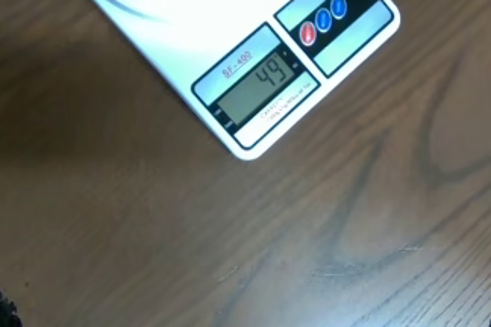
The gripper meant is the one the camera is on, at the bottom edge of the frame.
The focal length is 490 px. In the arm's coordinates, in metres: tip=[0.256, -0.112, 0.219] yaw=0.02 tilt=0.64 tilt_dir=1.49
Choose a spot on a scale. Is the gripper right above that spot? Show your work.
Scale: at (255, 34)
Going straight down, the gripper lands at: (226, 266)
Gap right in the picture ~ 0.015 m
Gap up in the picture ~ 0.150 m
Picture right, in the arm's axes = (cos(yaw), sin(yaw)) = (cos(0.02), sin(0.02)) = (1.000, 0.020)
Picture up, in the arm's axes = (-sin(yaw), cos(yaw)) = (-0.020, 1.000)
Move = gap right * picture right + gap up * picture up = 0.015 * (1.000, 0.020) + 0.150 * (-0.020, 1.000) = (0.012, 0.150) m
Target = tip + move = (0.256, -0.112) + (0.012, 0.150) = (0.268, 0.038) m
Length of the move = sqrt(0.012**2 + 0.150**2) = 0.150 m
Lined up (within 0.02 m)? 0.150 >= 0.02, so no
